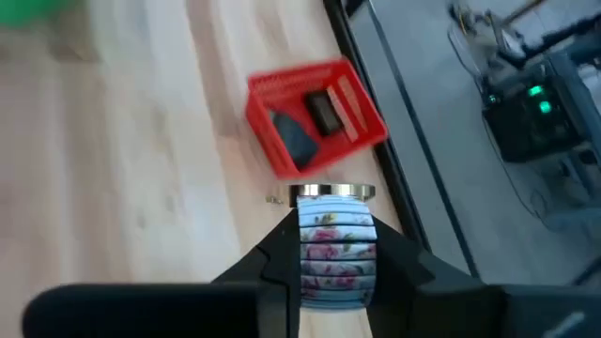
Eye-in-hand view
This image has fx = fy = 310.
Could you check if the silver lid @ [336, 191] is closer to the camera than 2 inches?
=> no
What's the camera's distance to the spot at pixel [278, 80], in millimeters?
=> About 333 millimeters from the camera.
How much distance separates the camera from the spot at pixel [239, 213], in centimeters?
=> I'd estimate 30.9 centimeters.
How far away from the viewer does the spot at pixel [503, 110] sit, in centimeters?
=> Looks like 246.7 centimeters.
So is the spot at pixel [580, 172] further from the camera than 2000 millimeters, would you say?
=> yes
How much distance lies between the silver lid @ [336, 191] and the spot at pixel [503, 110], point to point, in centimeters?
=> Somewhere around 291.9 centimeters.
